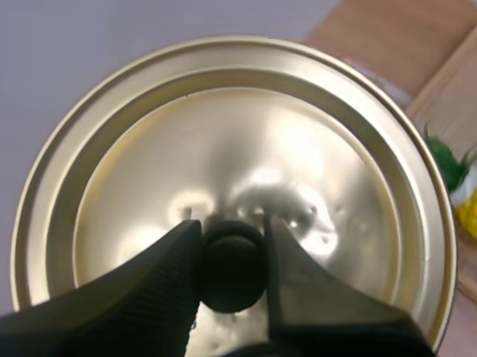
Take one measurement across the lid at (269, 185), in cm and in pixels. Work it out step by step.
Actual size ~ 16.9 cm
Edge pixels: (35, 163), (449, 203)
Size in the image = sqrt((449 - 35)**2 + (203 - 163)**2) = 416 px
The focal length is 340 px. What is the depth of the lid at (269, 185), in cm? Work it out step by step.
Distance from the camera = focal length * actual size / size in the image = 340 * 16.9 / 416 = 13.8 cm
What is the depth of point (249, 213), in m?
0.145
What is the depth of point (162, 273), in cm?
8.8
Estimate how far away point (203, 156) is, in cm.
14.7
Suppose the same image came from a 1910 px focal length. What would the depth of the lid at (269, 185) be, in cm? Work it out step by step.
Distance from the camera = focal length * actual size / size in the image = 1910 * 16.9 / 416 = 77.6 cm
